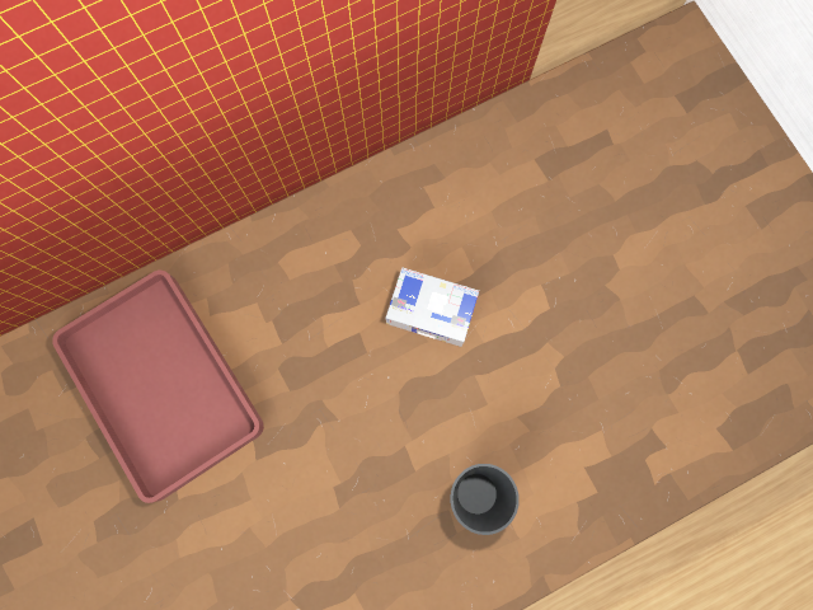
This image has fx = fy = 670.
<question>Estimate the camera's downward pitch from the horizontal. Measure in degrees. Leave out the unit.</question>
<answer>78</answer>
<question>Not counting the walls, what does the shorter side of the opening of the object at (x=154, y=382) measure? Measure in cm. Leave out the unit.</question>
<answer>15</answer>
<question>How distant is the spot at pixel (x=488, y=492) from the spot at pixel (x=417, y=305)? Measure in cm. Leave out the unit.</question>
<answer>25</answer>
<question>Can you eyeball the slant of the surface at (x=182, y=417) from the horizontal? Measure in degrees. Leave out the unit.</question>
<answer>0</answer>
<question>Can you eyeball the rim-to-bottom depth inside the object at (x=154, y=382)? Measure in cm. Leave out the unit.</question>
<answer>2</answer>
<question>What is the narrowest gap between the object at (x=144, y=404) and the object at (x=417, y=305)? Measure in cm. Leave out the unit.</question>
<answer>20</answer>
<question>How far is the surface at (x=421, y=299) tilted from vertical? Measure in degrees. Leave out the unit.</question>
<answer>90</answer>
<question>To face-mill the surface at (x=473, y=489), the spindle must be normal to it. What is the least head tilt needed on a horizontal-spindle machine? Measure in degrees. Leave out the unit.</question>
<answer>90</answer>
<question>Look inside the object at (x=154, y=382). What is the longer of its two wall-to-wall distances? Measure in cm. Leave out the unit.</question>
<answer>24</answer>
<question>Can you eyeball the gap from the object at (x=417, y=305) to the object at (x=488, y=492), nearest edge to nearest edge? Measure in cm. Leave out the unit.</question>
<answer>15</answer>
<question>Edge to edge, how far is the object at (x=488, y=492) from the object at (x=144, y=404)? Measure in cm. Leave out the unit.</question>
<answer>25</answer>
